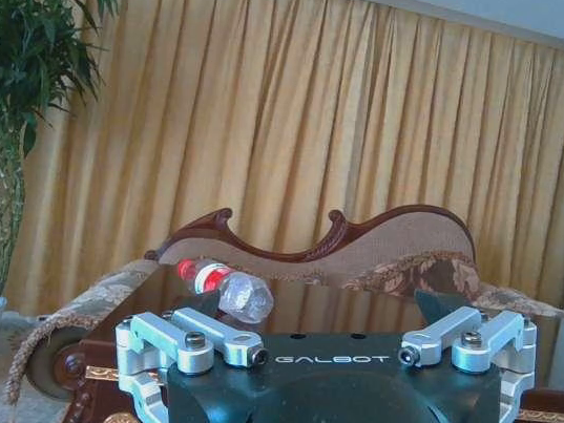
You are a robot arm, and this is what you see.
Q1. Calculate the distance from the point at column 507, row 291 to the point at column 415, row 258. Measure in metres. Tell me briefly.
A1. Close to 0.5 meters.

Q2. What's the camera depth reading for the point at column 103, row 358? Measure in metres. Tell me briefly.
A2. 0.4 meters from the camera.

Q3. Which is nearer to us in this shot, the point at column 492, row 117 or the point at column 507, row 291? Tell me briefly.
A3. The point at column 507, row 291, I think.

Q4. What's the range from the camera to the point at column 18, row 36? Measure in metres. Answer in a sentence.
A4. The depth is 1.7 meters.

